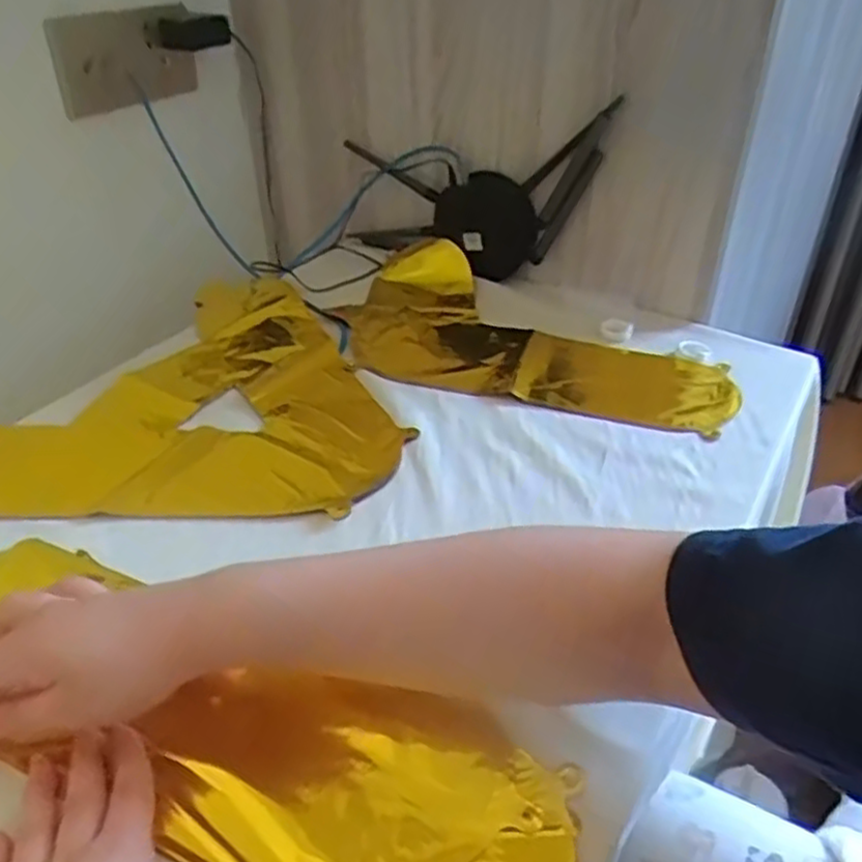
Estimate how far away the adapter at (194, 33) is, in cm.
81.9
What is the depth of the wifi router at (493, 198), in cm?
80.9
